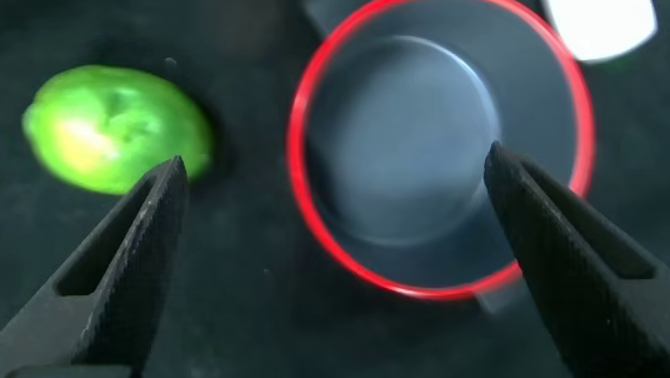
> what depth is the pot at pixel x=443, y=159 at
Roughly 26.4 cm.
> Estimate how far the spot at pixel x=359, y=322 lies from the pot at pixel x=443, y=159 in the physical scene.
They're about 11.8 cm apart.
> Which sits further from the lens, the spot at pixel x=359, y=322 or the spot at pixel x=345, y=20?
The spot at pixel x=359, y=322, by depth.
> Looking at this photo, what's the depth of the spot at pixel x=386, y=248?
26.3 cm or so.
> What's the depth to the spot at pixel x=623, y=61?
Maybe 27.8 cm.
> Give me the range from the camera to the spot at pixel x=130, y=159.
Roughly 17.6 cm.
